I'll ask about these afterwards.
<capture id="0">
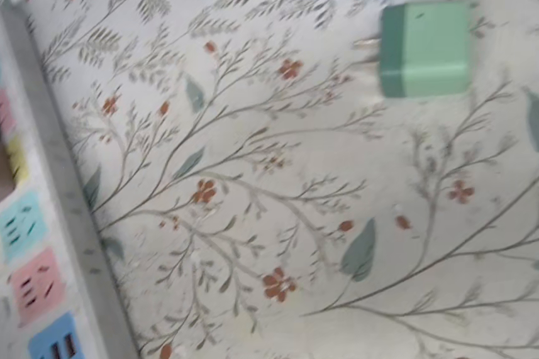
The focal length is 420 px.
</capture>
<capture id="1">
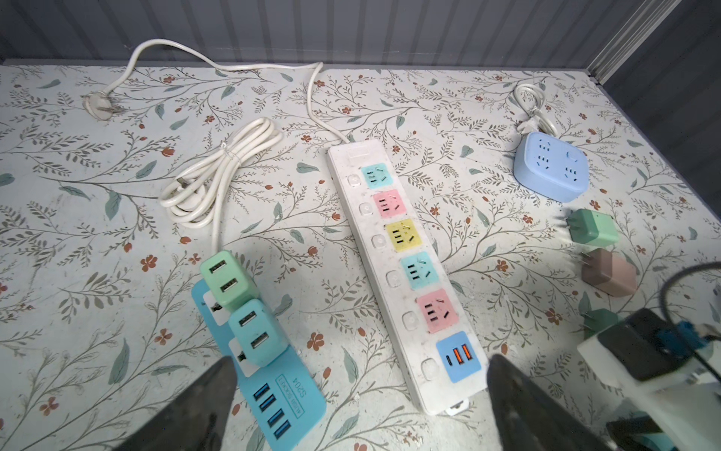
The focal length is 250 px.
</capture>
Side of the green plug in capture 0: right.
